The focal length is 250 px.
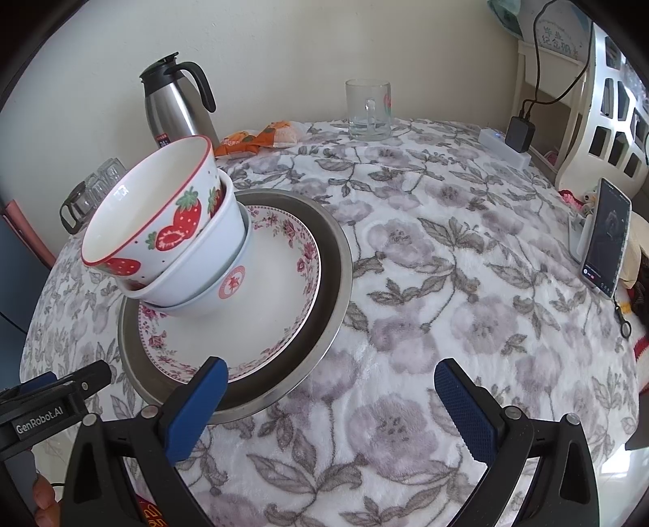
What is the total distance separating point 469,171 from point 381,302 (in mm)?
289

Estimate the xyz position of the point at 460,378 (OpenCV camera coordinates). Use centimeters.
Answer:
(5.3, 3.7, 8.5)

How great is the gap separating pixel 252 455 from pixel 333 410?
8.1cm

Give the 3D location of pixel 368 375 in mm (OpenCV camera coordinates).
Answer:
(33, 73, 194)

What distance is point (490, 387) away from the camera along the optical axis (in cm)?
17.1

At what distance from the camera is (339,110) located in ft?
1.595

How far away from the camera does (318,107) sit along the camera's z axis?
482 mm

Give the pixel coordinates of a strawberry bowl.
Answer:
(150, 211)

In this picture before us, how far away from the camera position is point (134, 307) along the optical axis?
19.1 cm

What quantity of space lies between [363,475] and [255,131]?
22.15 inches

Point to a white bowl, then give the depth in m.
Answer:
(203, 260), 0.133 m

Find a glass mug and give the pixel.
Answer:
(367,110)

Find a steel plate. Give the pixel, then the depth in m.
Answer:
[329, 284], 0.180 m

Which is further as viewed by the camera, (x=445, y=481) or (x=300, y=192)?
(x=300, y=192)

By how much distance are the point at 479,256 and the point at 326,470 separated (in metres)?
0.260

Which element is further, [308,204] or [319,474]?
[308,204]

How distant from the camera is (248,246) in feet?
0.555

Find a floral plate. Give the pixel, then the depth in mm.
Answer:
(260,316), 206 mm

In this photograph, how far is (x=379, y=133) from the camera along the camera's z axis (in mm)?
384

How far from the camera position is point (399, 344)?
20.5cm

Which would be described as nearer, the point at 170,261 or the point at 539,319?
the point at 170,261

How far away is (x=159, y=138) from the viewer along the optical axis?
346mm

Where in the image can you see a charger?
[519,134]
